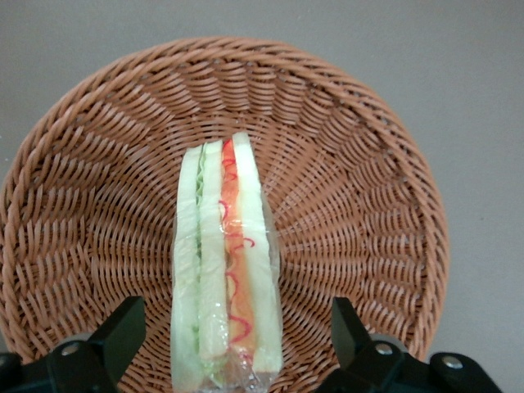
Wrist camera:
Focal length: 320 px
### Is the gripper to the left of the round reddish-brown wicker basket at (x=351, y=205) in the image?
yes

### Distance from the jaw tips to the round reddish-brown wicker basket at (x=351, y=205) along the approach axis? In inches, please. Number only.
4

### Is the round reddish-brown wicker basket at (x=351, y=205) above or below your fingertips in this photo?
above

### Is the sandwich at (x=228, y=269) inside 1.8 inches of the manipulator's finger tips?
yes

